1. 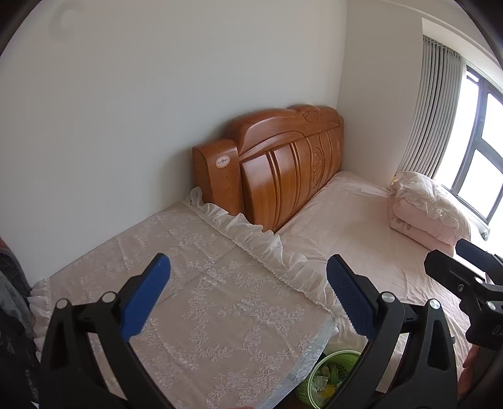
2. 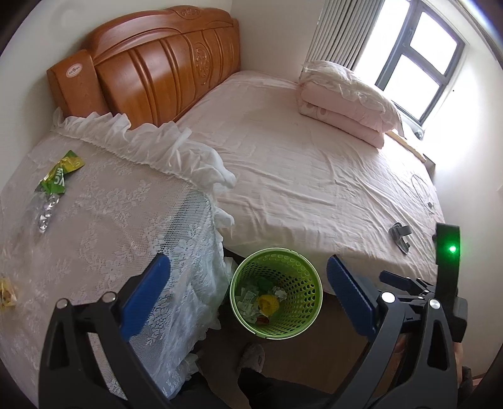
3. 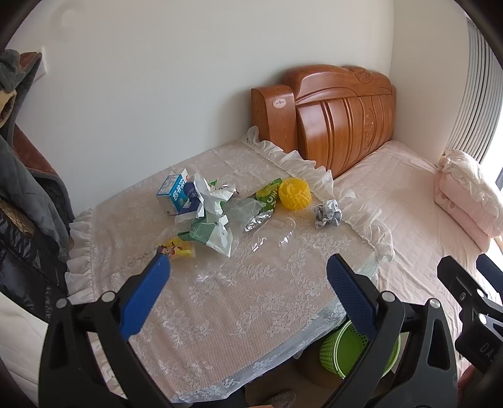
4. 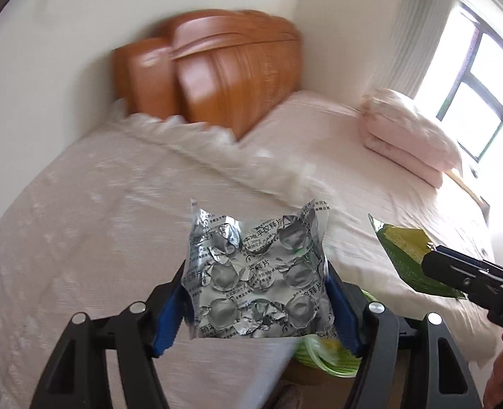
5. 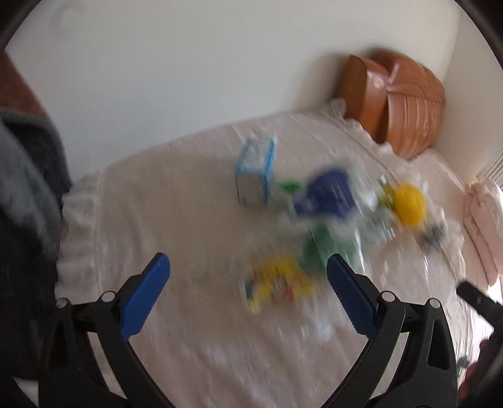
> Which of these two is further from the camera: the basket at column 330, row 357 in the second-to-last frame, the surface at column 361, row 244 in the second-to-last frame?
surface at column 361, row 244 in the second-to-last frame
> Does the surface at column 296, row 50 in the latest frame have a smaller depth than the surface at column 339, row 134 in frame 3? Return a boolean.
true
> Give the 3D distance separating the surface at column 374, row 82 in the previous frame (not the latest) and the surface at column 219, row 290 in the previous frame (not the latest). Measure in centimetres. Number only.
194.8
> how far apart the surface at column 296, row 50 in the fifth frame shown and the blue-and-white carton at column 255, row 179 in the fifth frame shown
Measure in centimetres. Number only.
34.2
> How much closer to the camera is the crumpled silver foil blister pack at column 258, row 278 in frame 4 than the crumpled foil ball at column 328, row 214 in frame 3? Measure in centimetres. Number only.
28.6
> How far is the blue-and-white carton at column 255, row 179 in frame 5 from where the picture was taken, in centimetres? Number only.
24.3
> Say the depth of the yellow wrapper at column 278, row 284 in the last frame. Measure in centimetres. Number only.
18.2
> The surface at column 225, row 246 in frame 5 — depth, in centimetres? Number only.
24.8
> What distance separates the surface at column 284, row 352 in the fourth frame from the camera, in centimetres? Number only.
21.9
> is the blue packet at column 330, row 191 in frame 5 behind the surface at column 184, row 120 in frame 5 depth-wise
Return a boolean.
false
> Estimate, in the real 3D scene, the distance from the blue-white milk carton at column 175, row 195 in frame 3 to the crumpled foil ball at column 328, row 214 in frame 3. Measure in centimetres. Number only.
33.9
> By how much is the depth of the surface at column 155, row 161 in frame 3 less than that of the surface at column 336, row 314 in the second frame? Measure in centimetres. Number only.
38.0
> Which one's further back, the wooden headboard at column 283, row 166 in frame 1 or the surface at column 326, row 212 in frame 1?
surface at column 326, row 212 in frame 1
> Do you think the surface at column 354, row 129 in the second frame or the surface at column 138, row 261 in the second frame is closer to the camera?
surface at column 138, row 261 in the second frame
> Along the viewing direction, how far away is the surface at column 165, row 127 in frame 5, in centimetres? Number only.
35.4
